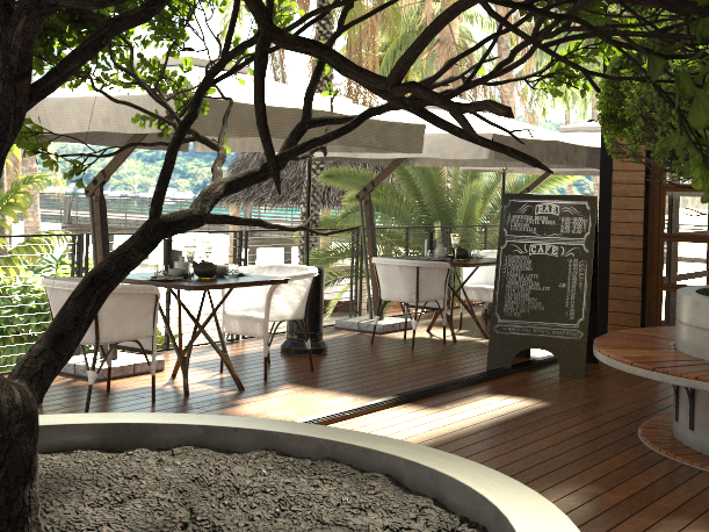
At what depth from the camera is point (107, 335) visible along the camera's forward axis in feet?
20.7

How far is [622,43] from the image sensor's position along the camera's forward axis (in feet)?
4.05

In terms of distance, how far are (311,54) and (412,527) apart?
1.18 meters

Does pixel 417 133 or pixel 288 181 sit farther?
pixel 288 181

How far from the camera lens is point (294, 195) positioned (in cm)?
2535

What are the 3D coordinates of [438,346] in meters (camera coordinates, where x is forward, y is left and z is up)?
(9.27, -0.75, -0.72)

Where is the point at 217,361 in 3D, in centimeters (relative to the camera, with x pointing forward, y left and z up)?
(820, 107, -75)

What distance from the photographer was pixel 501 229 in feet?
27.3

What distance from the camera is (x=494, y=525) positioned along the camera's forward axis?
71.2 inches

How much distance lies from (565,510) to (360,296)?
6259 millimetres

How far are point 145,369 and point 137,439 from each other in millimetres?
5355

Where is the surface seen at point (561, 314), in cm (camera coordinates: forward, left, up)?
(800, -161, -37)

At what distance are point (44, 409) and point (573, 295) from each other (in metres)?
3.98

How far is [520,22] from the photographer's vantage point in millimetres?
1905

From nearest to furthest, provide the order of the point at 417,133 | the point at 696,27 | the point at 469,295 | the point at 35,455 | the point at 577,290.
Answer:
the point at 696,27
the point at 35,455
the point at 417,133
the point at 577,290
the point at 469,295

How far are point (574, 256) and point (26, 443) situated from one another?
6890mm

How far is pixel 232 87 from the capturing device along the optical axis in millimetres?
6260

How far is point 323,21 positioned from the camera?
16.7 meters

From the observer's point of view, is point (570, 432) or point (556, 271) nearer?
point (570, 432)

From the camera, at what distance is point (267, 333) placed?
7.45 metres

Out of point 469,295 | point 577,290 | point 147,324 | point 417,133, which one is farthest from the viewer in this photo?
point 469,295

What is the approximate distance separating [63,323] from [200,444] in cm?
75

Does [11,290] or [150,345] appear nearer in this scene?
[150,345]
